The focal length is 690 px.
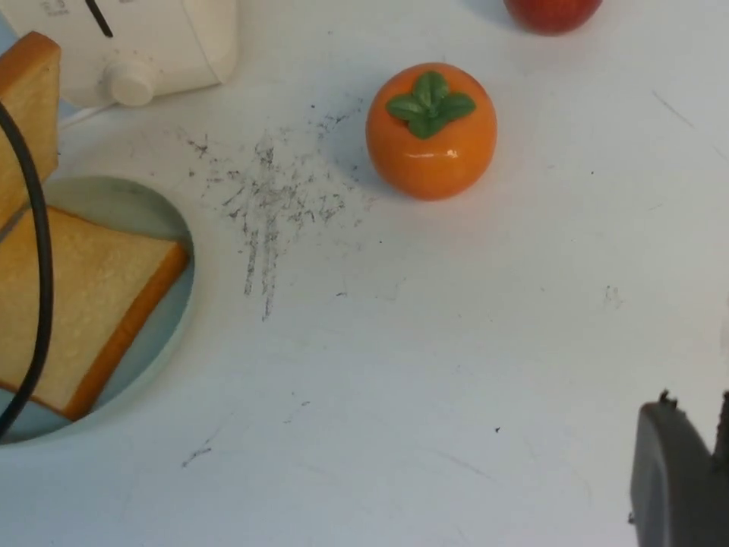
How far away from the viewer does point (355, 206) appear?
45.7 centimetres

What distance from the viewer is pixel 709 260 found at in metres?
0.395

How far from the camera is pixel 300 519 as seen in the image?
0.360 meters

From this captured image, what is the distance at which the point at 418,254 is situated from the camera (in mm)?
431

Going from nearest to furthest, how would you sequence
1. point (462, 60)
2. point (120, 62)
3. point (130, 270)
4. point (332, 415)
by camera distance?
point (332, 415)
point (130, 270)
point (120, 62)
point (462, 60)

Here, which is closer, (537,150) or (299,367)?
(299,367)

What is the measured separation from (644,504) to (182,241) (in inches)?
15.43

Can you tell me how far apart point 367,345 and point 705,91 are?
292mm

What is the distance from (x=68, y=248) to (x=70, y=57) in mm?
132

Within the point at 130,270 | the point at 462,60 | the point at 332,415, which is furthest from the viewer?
the point at 462,60

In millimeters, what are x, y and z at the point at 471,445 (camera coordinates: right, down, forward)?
(57, 92, 364)

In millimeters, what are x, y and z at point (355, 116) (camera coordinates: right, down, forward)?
(-6, -112, 498)

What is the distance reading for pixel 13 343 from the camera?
42.1 centimetres

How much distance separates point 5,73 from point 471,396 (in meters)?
0.288

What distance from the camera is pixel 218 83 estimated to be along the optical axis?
0.534 m

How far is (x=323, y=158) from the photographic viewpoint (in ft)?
1.581

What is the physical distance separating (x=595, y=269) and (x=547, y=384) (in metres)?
0.081

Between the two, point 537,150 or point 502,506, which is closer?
point 502,506

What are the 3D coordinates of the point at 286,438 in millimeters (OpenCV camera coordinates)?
(-43, 91, 384)

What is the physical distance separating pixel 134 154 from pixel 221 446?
0.233m

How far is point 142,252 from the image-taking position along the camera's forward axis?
0.433 m

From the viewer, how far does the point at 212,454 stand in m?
0.387

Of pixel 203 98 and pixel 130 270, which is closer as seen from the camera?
pixel 130 270
